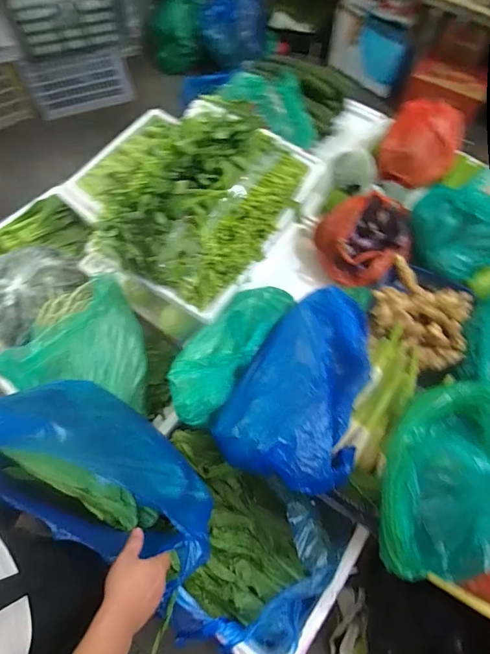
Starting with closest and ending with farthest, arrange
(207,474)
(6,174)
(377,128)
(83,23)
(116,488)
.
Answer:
(116,488) → (207,474) → (377,128) → (83,23) → (6,174)

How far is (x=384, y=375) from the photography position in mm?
900

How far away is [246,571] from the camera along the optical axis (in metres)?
0.954

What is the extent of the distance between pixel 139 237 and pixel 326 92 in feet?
2.924

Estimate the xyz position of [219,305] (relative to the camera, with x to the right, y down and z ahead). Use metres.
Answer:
(-0.065, -0.056, 0.952)

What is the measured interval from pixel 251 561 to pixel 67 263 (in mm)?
1010

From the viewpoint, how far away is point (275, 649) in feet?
2.881

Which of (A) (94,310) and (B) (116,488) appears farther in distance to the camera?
(A) (94,310)

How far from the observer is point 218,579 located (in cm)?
93.0

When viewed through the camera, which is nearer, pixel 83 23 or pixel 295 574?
pixel 295 574

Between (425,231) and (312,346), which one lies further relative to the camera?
(425,231)

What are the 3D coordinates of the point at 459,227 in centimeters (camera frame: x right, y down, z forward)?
(58.5, -27.1, 101.4)

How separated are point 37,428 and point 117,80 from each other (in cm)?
185.3

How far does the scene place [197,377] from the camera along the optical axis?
904 millimetres

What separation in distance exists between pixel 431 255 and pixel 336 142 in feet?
2.092

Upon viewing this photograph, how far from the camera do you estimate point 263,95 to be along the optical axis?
3.588ft

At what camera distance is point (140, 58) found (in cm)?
208.8

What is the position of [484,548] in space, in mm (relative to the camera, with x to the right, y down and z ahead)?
(405, 375, 630)

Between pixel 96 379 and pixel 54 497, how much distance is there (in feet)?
1.190

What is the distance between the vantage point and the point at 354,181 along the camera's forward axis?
1204 mm

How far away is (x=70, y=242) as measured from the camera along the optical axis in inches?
55.88

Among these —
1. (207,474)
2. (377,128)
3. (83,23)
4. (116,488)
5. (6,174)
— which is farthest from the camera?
(6,174)

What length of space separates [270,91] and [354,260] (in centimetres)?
56.2
